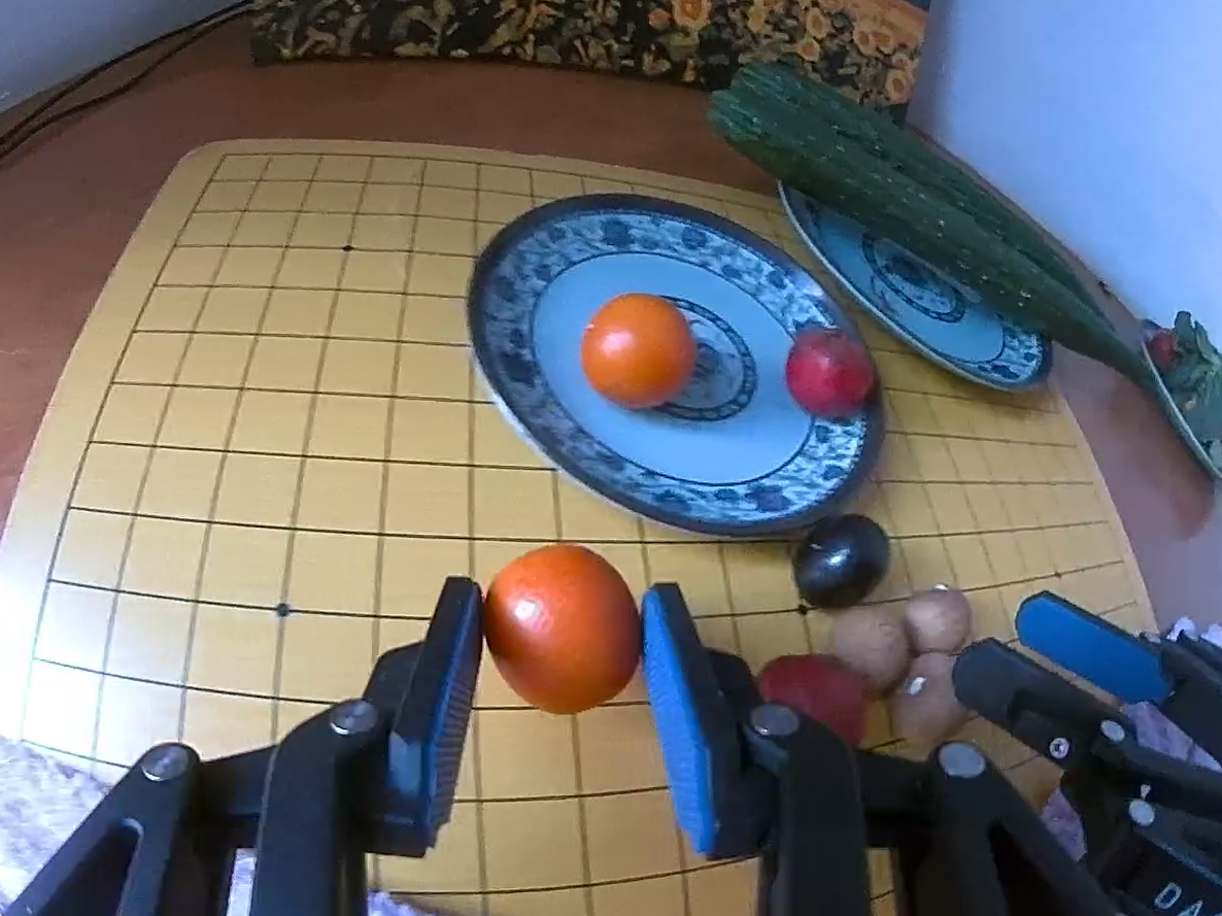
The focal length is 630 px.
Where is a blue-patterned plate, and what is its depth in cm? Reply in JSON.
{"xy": [727, 460], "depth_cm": 18.8}
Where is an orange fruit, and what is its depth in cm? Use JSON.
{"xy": [562, 617], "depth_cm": 11.1}
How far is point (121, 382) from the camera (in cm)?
16.4
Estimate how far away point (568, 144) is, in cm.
29.2
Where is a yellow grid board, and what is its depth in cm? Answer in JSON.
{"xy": [270, 450], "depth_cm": 16.3}
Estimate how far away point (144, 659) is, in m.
0.12
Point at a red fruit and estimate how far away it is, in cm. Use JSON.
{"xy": [830, 371], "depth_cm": 18.7}
